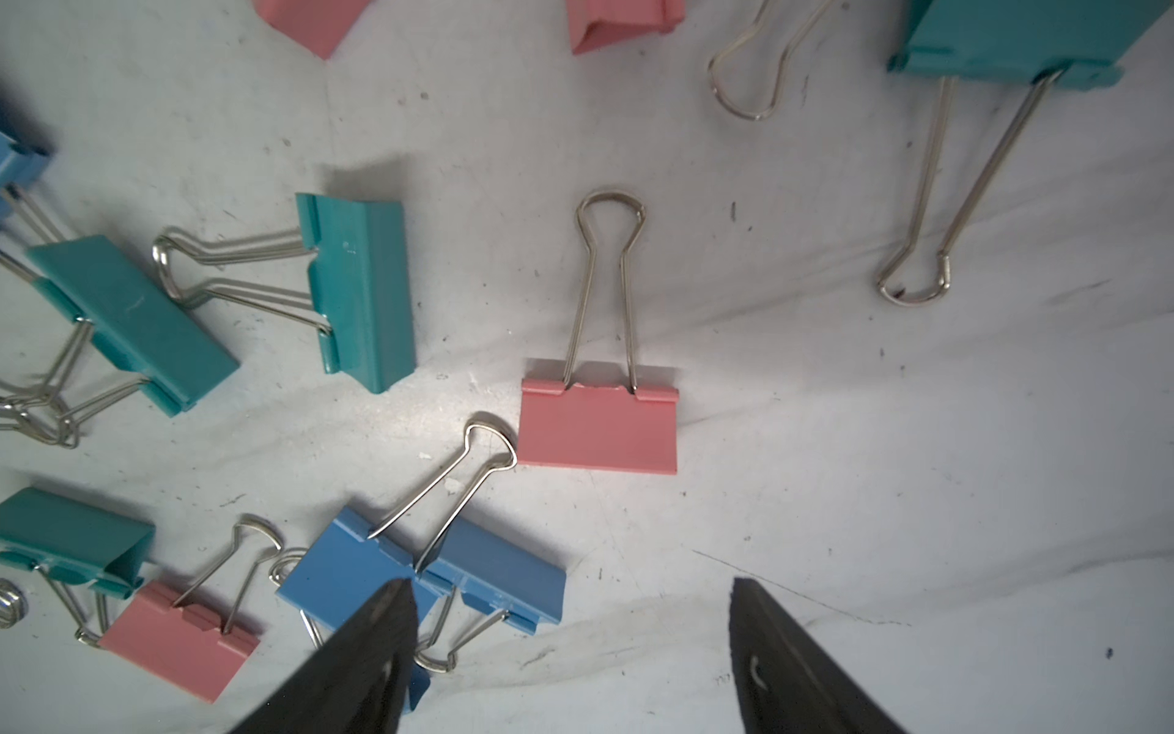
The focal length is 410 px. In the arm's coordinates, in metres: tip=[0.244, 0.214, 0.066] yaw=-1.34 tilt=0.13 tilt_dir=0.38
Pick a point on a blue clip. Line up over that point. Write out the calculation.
Blue clip: at (329, 572)
Spot straight below the gripper: (577, 464)
Error right in the image ≈ -0.089 m
Error up in the image ≈ -0.035 m
Image right, in the arm's axes = (cos(yaw), sin(yaw)) = (cos(-1.34), sin(-1.34)) = (0.229, -0.973)
Image up, in the arm's axes = (-sin(yaw), cos(yaw)) = (0.973, 0.229)
Move = error right · image right + error up · image up = -0.089 · (0.229, -0.973) + (-0.035) · (0.973, 0.229) = (-0.054, 0.079) m
Goal = tip + move = (0.244, 0.214) + (-0.054, 0.079) = (0.190, 0.293) m
Length of the move = √((-0.054)² + 0.079²) = 0.096 m
Lined up before the move (within 0.02 m)? 0.096 ≥ 0.02, so no
